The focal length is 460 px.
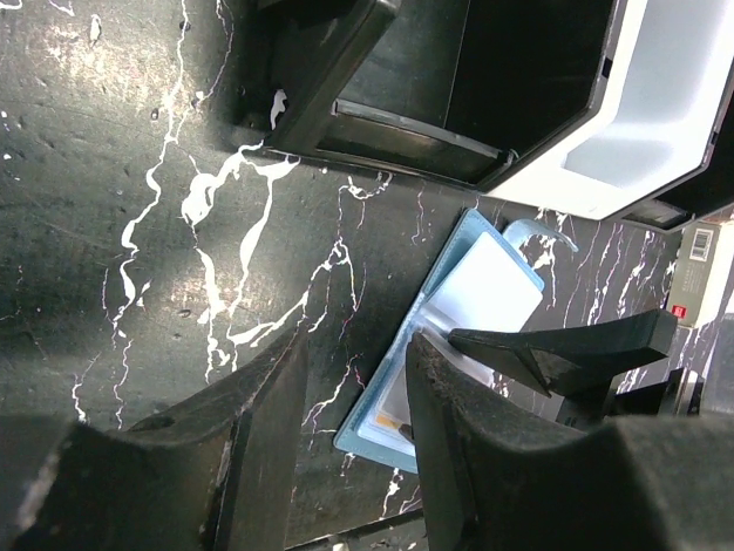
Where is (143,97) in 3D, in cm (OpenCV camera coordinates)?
(-7.8, -6.2, 15.8)

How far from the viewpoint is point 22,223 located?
147 mm

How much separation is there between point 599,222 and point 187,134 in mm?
325

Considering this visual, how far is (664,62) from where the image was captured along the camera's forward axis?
27.0 cm

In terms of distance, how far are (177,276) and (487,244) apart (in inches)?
7.07

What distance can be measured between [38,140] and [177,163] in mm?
43

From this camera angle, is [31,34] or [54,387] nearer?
[31,34]

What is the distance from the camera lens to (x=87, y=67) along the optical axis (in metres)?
0.15

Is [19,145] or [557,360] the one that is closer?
[19,145]

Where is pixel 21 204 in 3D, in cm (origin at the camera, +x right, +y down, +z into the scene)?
(-11.2, -2.3, 14.5)

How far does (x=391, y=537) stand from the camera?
316 mm

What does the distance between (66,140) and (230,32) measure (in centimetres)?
7.0

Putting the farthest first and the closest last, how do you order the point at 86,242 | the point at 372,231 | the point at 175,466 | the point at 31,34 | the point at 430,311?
the point at 430,311
the point at 372,231
the point at 86,242
the point at 31,34
the point at 175,466

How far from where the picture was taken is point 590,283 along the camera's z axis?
388 mm

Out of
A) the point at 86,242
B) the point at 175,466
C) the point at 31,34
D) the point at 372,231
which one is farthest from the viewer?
the point at 372,231

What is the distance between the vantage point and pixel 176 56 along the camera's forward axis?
6.34 inches

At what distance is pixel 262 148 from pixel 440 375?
0.425 ft

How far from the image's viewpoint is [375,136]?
174 millimetres

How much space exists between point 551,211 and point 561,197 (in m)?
0.07

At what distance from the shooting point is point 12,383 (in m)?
0.16

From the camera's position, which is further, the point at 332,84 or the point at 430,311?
the point at 430,311

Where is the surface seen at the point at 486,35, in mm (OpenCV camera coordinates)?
(58, -116, 223)

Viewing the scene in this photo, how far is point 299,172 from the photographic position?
0.20 m
